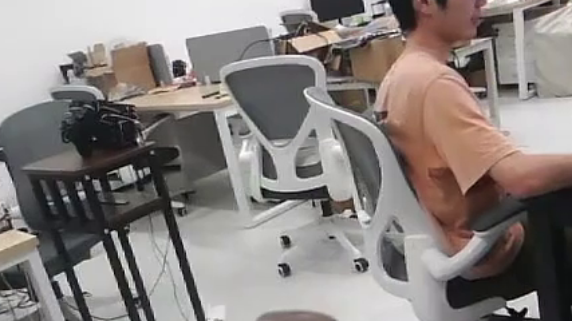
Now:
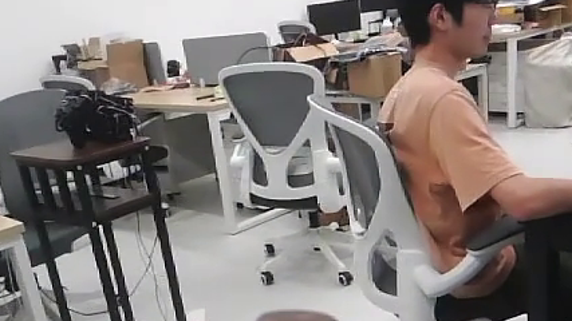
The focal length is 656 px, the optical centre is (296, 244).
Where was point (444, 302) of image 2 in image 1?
[455, 285]
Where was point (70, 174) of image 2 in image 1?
[79, 184]
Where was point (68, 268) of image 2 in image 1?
[90, 273]
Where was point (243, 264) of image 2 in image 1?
[260, 257]
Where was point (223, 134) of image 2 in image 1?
[231, 130]
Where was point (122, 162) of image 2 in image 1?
[133, 166]
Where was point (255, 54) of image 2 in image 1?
[257, 47]
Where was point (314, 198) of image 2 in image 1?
[324, 188]
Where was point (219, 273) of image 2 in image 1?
[236, 269]
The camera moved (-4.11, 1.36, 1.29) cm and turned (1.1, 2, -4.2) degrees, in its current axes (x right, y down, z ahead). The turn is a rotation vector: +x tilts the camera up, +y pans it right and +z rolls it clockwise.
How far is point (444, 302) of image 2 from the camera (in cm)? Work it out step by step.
Same point in image 1: (455, 285)
Lens distortion: small
Corrected for the turn = (455, 285) rotated by (-1.1, -2, 4.2) degrees = (427, 308)
Shift in x = 427 - 444 = -17 px
Pixels from centre = 427 - 296 = 131 px
Depth = (focal length * move right - pixels from centre * move ahead) / shift = (656 * (-4.11) - 131 * 1.29) / (-17) = (-2696.16 - 168.99) / (-17) = -2865.15 / (-17) = 168.5 cm
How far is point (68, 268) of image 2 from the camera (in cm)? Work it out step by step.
Same point in image 1: (90, 273)
Lens distortion: small
Corrected for the turn = (90, 273) rotated by (-1.1, -2, 4.2) degrees = (62, 270)
Shift in x = 62 - 68 = -6 px, too small to triangulate
Depth ≈ 340.2 cm
